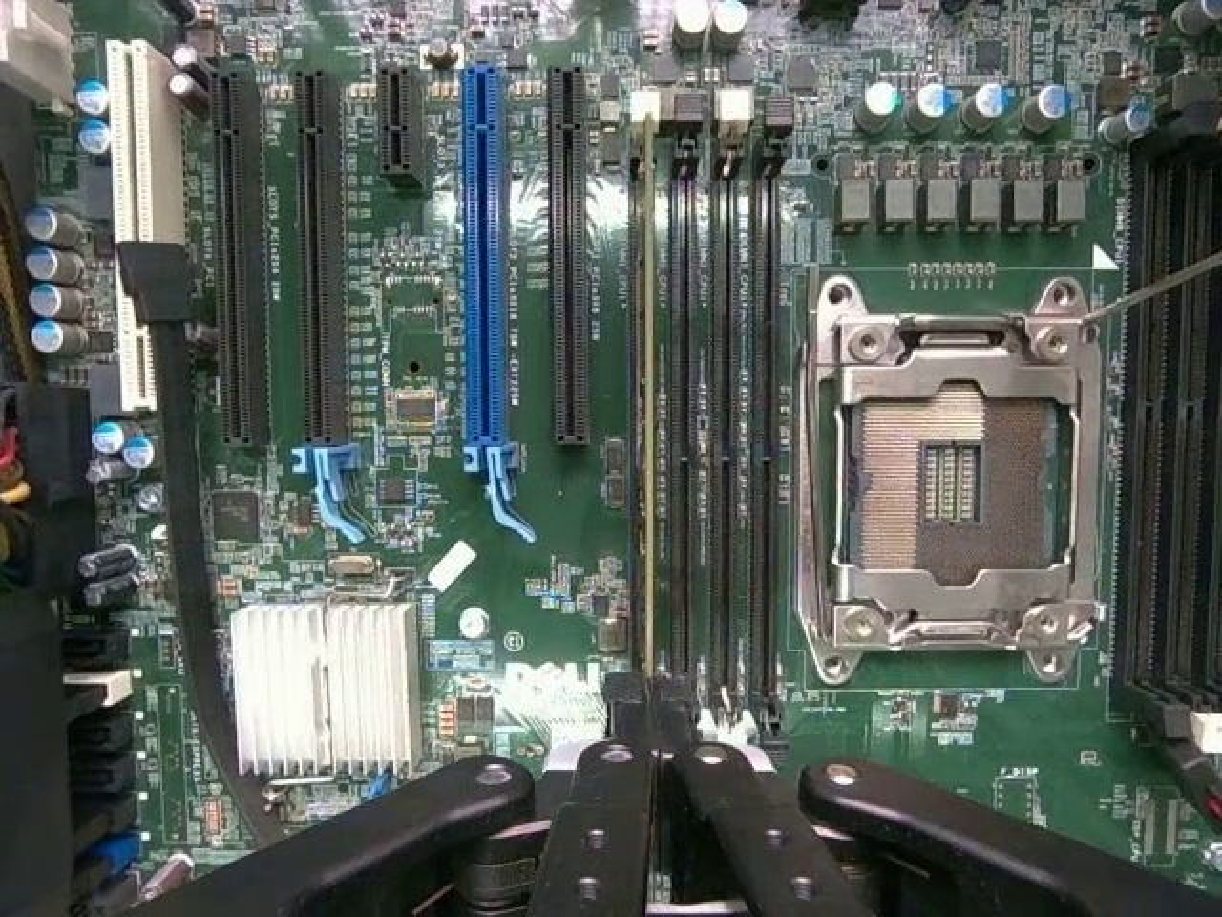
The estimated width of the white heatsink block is 44 millimeters.
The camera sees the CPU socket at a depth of 187 millimeters.
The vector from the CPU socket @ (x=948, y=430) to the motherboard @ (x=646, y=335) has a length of 79 millimeters.
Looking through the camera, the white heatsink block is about 186 millimeters away.
